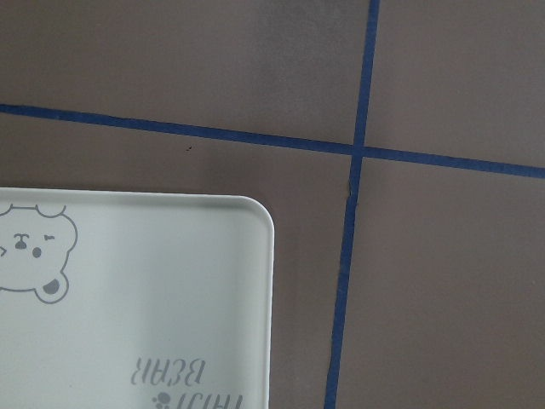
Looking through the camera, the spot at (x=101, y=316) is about 358 mm away.
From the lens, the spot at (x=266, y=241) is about 363 mm away.
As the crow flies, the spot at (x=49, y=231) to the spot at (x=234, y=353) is 204 mm.
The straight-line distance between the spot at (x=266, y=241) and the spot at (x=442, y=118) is 204 mm.
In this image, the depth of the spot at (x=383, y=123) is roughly 375 mm.
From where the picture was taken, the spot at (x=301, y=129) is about 374 mm away.
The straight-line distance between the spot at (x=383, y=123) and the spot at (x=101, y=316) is 317 mm.
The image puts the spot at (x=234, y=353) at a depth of 355 mm.
